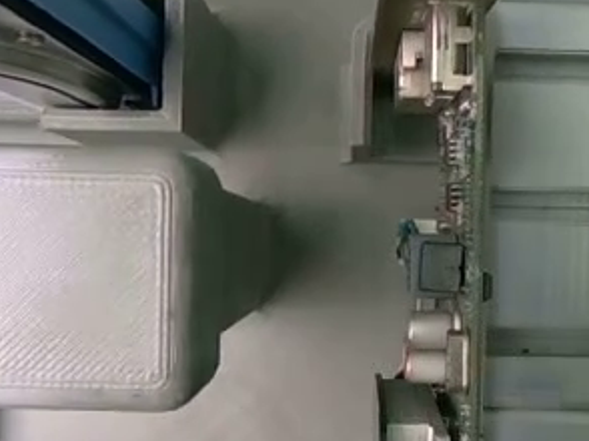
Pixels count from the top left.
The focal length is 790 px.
<question>Looking at this photo, what's the depth of the spot at pixel (507, 387)? Reply in plain English.</question>
<answer>Close to 22.4cm.</answer>
<question>Looking at this photo, what's the depth of the spot at pixel (325, 259)? Reply in plain English.</question>
<answer>Maybe 22.4cm.</answer>
<question>Along the viewing direction, how far away is the spot at pixel (45, 175)? Reply in plain English.</question>
<answer>It's 8.6cm away.</answer>
